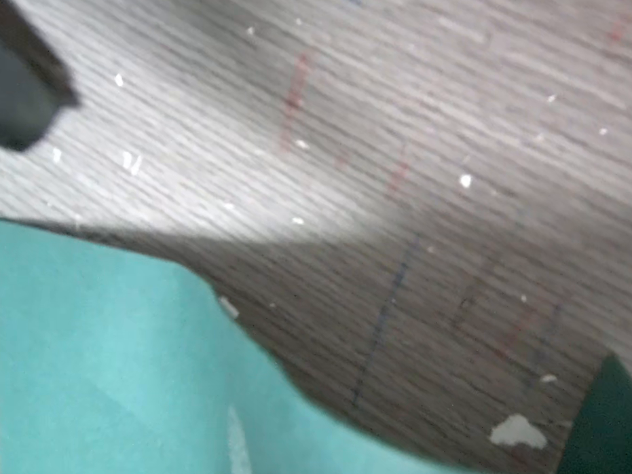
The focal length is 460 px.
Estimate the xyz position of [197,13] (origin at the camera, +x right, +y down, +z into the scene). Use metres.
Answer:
(-0.024, -0.044, 0.110)

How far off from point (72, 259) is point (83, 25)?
52 mm

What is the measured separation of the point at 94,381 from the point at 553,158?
0.393ft

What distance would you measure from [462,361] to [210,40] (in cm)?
8.4

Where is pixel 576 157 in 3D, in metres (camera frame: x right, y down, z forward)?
(0.048, -0.014, 0.078)

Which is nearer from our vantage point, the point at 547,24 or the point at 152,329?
the point at 547,24

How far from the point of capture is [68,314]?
0.421ft

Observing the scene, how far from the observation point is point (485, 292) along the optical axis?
0.086m

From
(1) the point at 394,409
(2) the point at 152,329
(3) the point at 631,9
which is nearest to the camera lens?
(3) the point at 631,9

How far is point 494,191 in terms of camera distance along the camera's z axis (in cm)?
8.5

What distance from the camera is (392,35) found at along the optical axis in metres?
0.092

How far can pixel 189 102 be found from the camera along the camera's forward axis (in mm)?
112

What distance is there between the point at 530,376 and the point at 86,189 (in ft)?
0.369

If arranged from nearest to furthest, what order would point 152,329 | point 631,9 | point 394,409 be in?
point 631,9
point 394,409
point 152,329

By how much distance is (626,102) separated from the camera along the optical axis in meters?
0.074

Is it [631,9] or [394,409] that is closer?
[631,9]

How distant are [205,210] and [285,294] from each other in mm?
26

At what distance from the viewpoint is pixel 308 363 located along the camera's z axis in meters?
0.104

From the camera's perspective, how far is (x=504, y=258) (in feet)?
0.277

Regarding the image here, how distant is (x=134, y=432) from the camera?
120mm

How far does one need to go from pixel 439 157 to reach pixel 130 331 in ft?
0.273

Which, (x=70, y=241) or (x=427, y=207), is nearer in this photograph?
(x=427, y=207)

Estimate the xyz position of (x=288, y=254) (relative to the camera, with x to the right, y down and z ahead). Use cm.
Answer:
(-0.5, 0.4, 10.4)
